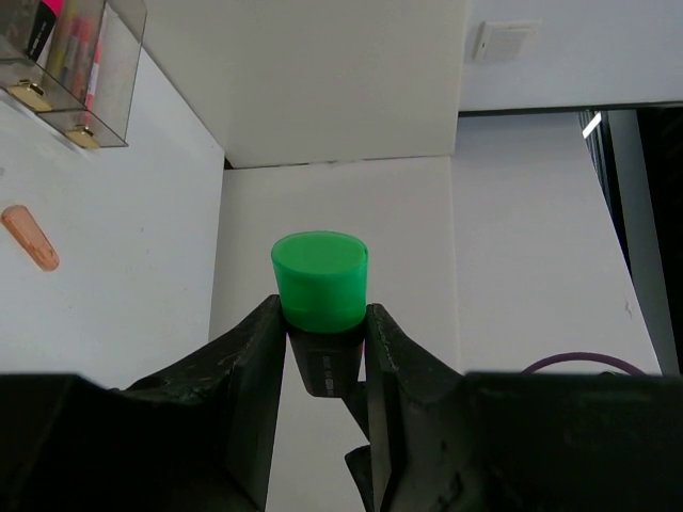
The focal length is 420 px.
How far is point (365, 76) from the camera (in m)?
0.745
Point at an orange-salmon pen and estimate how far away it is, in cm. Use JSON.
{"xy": [29, 237], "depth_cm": 45.2}
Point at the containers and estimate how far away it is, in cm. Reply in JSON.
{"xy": [75, 69], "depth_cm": 53.2}
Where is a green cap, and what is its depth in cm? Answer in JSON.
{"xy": [318, 280], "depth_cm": 10.8}
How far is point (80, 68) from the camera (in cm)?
53.9
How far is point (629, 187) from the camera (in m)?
2.760
